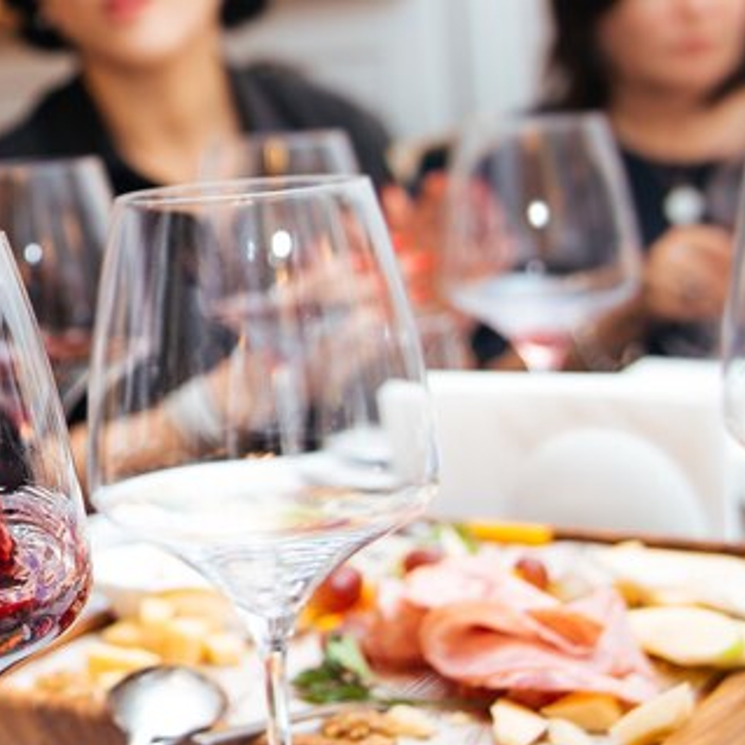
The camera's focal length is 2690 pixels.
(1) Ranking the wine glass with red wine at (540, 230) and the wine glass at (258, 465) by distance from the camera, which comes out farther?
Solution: wine glass with red wine
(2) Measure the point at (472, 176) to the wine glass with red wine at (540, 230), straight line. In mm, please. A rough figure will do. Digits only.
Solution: 61
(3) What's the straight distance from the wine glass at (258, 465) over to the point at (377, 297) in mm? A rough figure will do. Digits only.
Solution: 66
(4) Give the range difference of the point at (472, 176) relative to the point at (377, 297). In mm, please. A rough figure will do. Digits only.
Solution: 700
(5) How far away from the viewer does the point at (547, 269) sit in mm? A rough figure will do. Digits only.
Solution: 1499
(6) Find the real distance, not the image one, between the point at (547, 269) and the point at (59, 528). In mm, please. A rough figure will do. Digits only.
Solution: 780
